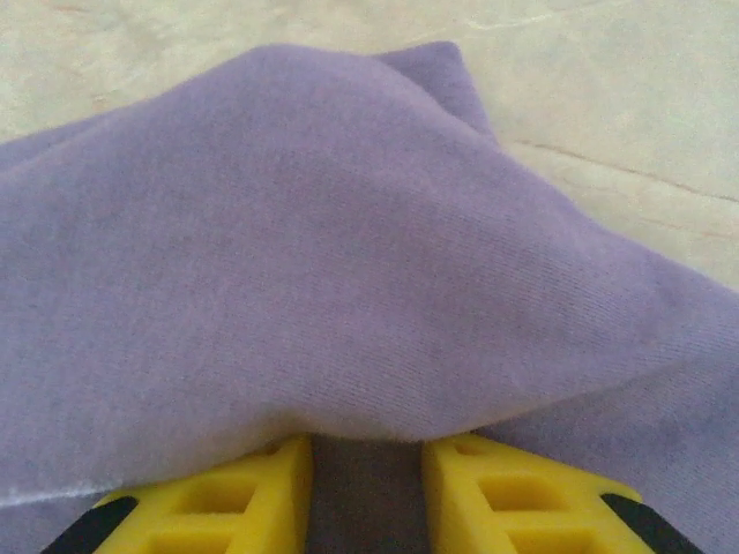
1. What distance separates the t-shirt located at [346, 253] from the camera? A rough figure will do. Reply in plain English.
The camera is separated from the t-shirt located at [346, 253] by 81 millimetres.
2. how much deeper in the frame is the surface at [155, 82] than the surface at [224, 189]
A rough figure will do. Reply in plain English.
The depth of the surface at [155, 82] exceeds that of the surface at [224, 189] by 25 millimetres.
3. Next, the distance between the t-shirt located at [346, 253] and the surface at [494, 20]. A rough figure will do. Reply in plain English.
The distance of the t-shirt located at [346, 253] from the surface at [494, 20] is about 64 millimetres.
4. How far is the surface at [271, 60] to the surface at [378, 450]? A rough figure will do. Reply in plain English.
A straight line from the surface at [271, 60] to the surface at [378, 450] would be 82 millimetres long.
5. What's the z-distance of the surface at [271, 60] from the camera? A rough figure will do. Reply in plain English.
The depth at the surface at [271, 60] is 91 millimetres.
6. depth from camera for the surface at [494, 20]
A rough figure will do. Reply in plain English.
The camera sees the surface at [494, 20] at a depth of 99 millimetres.
